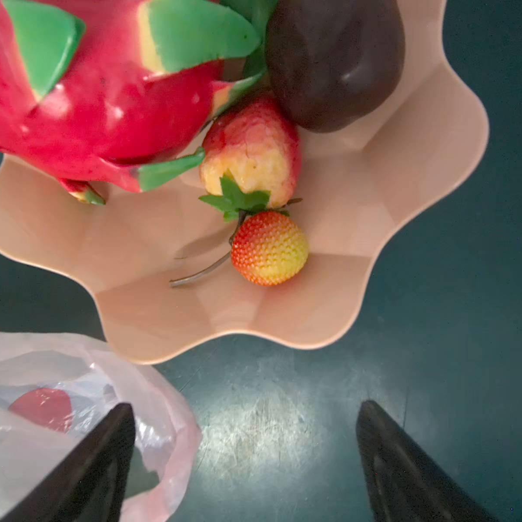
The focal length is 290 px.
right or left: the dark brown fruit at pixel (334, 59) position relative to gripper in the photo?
right

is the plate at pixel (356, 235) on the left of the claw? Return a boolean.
false

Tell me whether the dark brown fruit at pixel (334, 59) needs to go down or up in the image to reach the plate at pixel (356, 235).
down

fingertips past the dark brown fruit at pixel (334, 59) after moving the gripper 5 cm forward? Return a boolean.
false

